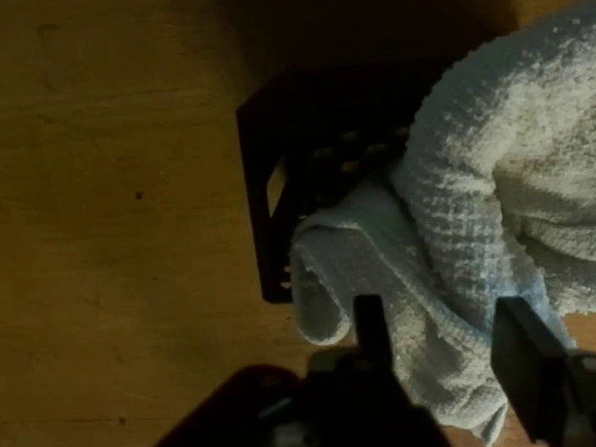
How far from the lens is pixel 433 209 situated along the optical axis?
203mm

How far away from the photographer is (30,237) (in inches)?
15.93

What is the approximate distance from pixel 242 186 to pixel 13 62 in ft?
0.477

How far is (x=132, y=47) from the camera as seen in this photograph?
0.357 m

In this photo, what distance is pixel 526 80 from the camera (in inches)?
7.41

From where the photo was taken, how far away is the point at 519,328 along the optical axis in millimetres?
145

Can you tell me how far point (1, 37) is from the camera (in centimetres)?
36.2

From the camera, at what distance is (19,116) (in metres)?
0.377

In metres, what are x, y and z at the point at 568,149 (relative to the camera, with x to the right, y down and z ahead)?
(0.089, -0.024, 0.203)

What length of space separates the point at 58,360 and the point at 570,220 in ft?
1.165

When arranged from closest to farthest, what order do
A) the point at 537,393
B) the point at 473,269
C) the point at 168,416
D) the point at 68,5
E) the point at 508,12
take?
the point at 537,393 → the point at 473,269 → the point at 508,12 → the point at 68,5 → the point at 168,416

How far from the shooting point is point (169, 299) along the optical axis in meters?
0.412

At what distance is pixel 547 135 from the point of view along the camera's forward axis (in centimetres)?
20.1

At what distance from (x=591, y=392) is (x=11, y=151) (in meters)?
0.362

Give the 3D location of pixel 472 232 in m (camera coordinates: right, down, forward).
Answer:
(0.057, 0.003, 0.199)

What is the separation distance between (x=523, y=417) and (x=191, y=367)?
31.9 cm

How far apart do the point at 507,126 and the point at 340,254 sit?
0.069 meters

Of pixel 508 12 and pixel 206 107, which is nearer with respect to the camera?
pixel 508 12

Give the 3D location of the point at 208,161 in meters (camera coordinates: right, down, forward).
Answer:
(-0.053, -0.037, 0.375)

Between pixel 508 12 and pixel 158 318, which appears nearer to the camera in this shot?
pixel 508 12

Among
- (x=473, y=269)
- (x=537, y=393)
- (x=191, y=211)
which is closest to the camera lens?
(x=537, y=393)

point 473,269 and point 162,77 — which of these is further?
point 162,77

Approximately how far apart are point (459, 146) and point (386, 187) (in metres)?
0.034
